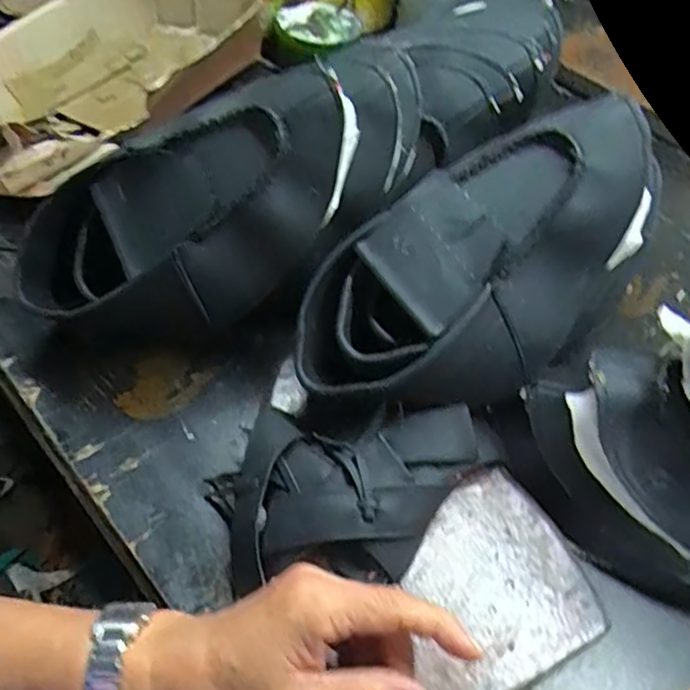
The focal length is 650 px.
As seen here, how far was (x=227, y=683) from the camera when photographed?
289 mm

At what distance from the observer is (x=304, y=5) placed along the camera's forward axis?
0.731 meters

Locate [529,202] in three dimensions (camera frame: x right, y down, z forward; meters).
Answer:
(0.115, -0.089, 0.404)

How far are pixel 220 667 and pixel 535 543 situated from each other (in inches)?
8.62

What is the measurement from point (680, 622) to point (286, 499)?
0.261 metres

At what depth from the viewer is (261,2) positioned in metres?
0.667

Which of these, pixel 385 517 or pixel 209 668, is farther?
pixel 385 517

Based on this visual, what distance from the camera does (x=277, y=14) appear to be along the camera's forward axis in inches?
27.97

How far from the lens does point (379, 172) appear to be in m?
0.471

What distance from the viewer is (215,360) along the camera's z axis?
50.0 centimetres

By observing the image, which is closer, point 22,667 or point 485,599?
point 22,667

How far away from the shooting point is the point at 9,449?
1.236 metres

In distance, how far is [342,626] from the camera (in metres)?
0.291

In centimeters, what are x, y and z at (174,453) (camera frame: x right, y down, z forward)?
(-12.0, 7.6, 45.5)

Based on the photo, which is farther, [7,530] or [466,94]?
[7,530]

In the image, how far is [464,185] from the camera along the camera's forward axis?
0.419 metres

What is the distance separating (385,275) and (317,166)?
0.084 meters

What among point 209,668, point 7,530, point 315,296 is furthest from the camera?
point 7,530

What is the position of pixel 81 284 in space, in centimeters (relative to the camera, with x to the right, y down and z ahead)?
(-19.6, -4.5, 48.3)

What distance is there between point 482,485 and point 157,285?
0.261 metres

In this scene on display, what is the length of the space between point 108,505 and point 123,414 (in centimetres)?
7.3

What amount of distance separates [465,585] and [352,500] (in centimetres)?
9.0

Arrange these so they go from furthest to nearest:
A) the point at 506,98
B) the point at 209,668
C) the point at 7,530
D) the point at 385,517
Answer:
the point at 7,530, the point at 506,98, the point at 385,517, the point at 209,668
